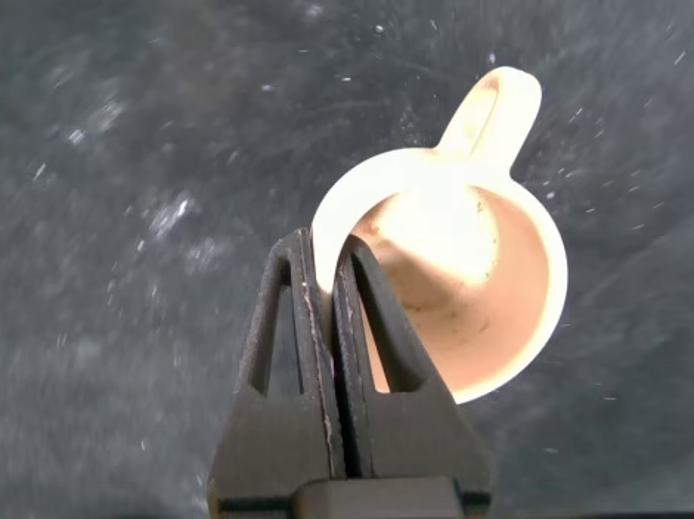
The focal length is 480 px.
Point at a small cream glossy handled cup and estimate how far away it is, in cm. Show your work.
Location: (458, 230)
Edges: (315, 260), (553, 224)
Apparent size = √((553 − 315)² + (260 − 224)²) = 241 px
Physical size ≈ 5.3 cm
Distance from the camera = focal length × physical size / apparent size = 480 × 5.3 / 241 = 10.6 cm
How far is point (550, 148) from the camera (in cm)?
15.0
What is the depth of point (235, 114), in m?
0.140
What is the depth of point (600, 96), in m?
0.146
